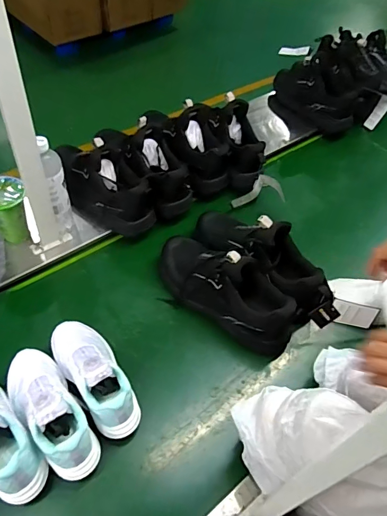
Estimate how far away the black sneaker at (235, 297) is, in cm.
80.0
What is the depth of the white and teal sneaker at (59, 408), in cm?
64.8
